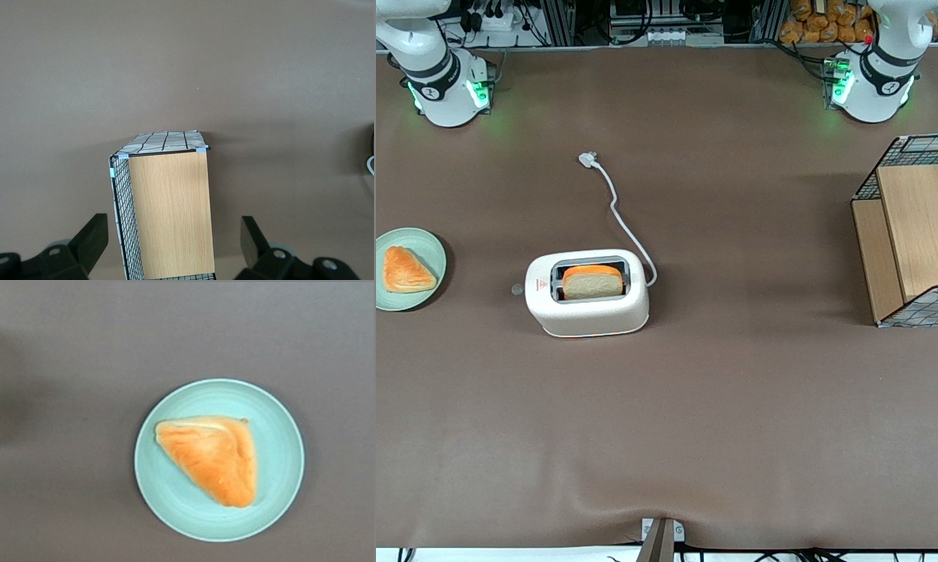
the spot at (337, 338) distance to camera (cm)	60.5
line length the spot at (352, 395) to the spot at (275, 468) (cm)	12.5
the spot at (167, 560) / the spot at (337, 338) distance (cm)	34.1
